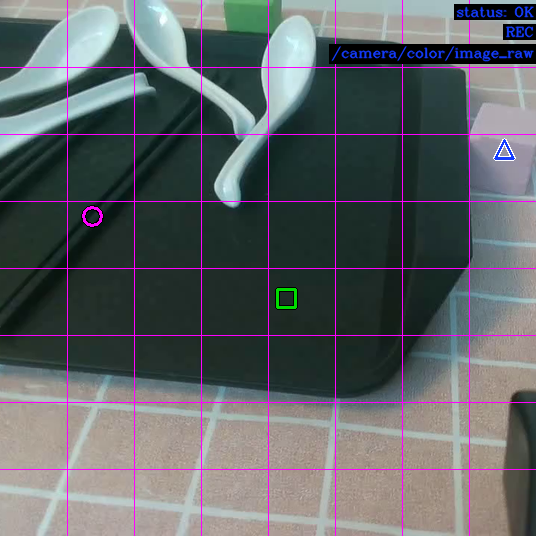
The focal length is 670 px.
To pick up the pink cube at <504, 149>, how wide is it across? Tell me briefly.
4 cm or so.

